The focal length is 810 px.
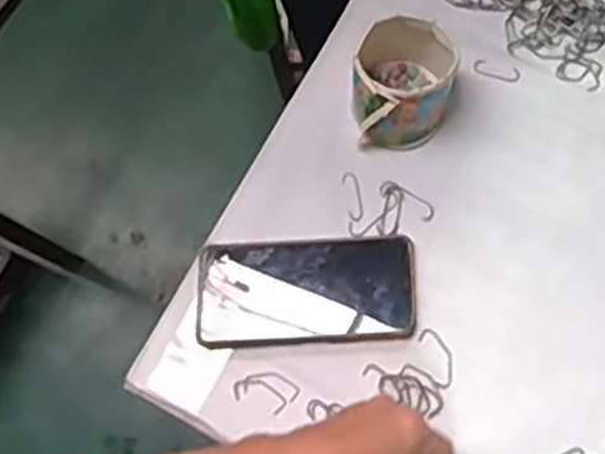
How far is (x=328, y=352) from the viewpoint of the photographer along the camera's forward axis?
654 millimetres

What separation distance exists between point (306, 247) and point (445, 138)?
5.83 inches

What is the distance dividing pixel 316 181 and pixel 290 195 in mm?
25

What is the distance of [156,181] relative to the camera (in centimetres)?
166.8

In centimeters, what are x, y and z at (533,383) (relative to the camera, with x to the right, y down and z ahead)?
(17.7, 11.9, 62.6)

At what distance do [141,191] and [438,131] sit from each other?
1.068 m

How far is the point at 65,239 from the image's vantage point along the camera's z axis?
1.651m

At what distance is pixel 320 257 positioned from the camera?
669 mm

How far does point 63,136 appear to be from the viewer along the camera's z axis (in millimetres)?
1620

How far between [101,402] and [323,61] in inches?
41.24

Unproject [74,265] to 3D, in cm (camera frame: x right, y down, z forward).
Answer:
(-40.8, 6.3, 158.3)

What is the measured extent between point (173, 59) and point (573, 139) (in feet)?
3.626

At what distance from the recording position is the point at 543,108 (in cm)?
67.8

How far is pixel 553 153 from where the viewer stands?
665 millimetres

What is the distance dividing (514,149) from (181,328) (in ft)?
1.003

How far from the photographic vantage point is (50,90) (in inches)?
62.33

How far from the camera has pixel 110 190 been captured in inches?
65.22

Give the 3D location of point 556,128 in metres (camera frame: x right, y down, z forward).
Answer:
(0.217, -0.083, 0.671)
